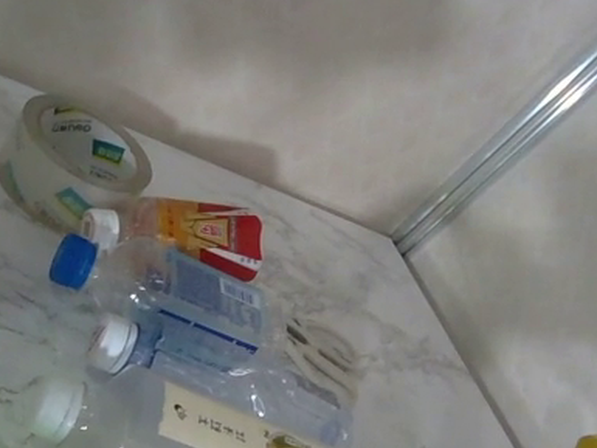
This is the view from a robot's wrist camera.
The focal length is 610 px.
breadth of the white cap seen at (112, 343): 2.3 centimeters
the white cap seen at (112, 343) z distance from camera: 33.7 centimeters
